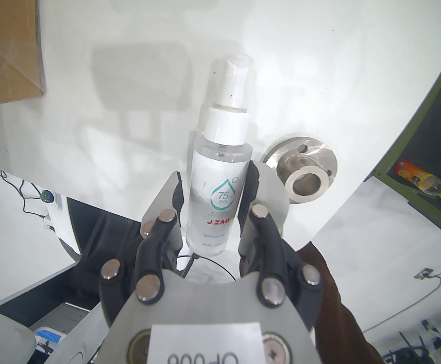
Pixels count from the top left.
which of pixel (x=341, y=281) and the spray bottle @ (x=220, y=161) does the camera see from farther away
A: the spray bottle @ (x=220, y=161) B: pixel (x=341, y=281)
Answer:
B
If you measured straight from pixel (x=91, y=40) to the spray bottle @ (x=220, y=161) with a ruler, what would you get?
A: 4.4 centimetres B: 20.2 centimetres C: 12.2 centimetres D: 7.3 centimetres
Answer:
C
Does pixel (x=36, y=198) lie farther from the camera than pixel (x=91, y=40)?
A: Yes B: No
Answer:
A
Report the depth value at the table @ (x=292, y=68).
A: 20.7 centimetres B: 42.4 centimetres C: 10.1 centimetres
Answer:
C
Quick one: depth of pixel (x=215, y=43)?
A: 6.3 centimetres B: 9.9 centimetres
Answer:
B
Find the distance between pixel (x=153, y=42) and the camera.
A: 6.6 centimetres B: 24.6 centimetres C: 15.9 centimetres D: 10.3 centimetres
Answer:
D
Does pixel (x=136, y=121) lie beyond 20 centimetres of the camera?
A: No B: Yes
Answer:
A
